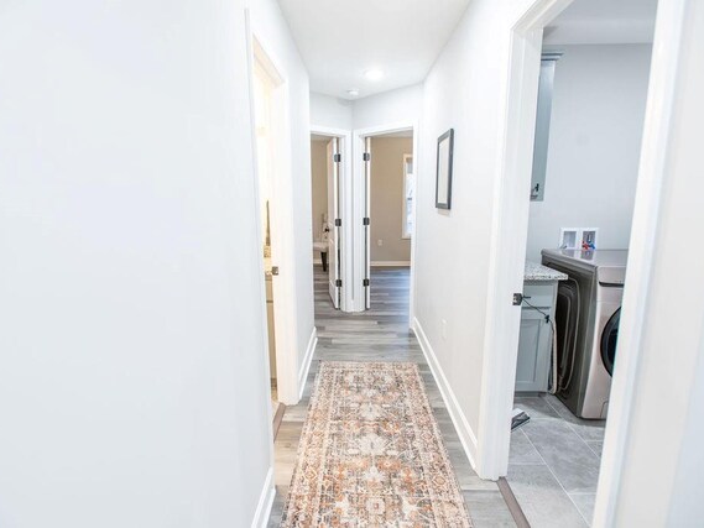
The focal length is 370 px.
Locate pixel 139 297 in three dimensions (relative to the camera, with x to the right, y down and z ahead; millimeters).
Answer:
(-416, 65, 710)

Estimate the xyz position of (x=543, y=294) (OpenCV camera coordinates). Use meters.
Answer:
(1.23, 0.20, 2.43)

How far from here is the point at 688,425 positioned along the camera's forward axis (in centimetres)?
79

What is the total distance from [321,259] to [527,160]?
5.81 meters

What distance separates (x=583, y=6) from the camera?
2.09m

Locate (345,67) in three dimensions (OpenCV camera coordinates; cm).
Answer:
(-5, -162, 306)

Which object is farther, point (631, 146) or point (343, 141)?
point (343, 141)

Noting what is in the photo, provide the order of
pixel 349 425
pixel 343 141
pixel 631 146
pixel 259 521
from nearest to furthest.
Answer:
pixel 259 521 < pixel 349 425 < pixel 631 146 < pixel 343 141

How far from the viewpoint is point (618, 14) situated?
2.17 meters

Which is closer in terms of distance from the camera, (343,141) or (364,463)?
(364,463)

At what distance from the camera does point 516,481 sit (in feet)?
6.18

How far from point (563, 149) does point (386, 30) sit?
59.5 inches

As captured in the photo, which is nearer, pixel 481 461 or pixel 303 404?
pixel 481 461

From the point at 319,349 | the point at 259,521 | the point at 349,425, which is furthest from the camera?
the point at 319,349

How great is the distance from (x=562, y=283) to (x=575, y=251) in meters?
0.30

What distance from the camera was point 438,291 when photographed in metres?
2.91

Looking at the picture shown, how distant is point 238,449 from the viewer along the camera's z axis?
1.29 metres

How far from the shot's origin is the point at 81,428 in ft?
1.81

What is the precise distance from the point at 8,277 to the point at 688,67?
1.21 m

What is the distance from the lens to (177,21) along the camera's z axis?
86 centimetres

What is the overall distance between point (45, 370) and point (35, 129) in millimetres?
321

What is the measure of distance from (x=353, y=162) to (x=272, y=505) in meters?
3.39

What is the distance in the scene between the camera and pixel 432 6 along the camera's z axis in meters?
2.10
